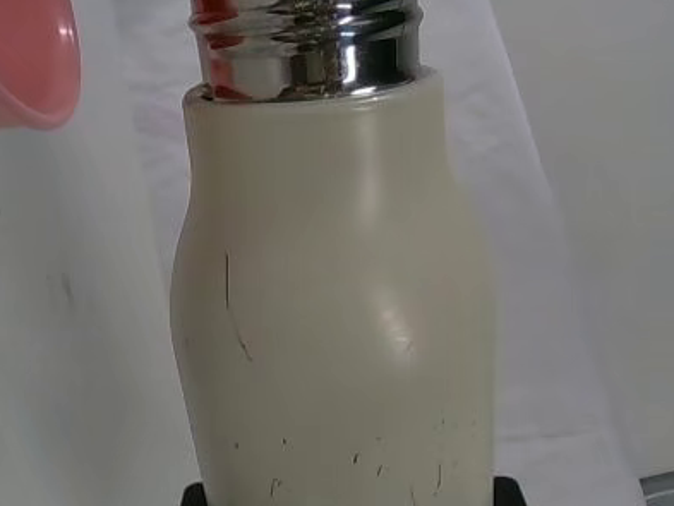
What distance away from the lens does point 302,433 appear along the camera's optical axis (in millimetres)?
129

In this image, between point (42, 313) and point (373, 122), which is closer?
point (373, 122)

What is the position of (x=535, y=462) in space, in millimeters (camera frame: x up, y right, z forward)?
(-156, 148, 497)

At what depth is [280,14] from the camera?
4.37 inches

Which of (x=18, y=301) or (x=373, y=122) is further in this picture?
(x=18, y=301)

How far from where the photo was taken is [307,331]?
0.122 metres

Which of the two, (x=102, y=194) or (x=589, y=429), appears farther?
(x=589, y=429)

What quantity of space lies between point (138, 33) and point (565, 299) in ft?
1.389

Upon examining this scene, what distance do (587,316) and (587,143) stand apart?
216 mm

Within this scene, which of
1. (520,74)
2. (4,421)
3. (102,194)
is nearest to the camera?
(4,421)

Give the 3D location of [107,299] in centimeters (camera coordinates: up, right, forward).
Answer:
(-2.5, -12.5, 36.4)

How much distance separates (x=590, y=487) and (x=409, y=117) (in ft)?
1.500

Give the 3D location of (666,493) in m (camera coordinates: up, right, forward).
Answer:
(-0.248, 0.340, 0.688)

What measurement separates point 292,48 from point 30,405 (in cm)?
20.3

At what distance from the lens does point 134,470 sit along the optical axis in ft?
1.111

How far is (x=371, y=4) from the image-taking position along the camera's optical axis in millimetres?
113

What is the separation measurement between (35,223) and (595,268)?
552 mm

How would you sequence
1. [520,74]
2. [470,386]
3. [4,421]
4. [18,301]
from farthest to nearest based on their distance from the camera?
1. [520,74]
2. [18,301]
3. [4,421]
4. [470,386]

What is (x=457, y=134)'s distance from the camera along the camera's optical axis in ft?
1.829

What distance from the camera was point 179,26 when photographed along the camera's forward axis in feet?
1.943

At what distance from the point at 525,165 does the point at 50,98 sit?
18.52 inches

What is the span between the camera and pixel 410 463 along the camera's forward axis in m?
0.134

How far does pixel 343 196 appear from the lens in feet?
0.385
